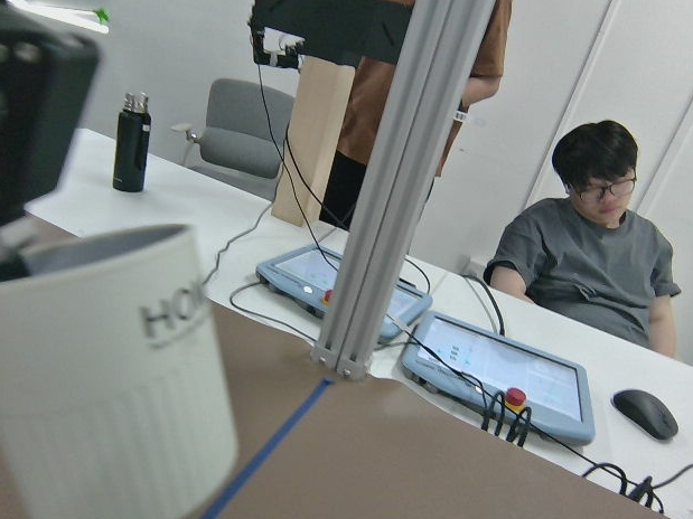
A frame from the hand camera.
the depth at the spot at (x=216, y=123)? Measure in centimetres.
256.0 centimetres
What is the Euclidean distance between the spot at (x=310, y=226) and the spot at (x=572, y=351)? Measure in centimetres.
66.8 centimetres
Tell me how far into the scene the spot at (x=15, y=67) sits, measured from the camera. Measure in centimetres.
14.2 centimetres
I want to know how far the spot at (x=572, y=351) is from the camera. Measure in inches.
41.1 inches
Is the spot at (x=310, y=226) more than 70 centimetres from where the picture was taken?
Yes
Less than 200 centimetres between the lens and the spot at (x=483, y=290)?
Yes
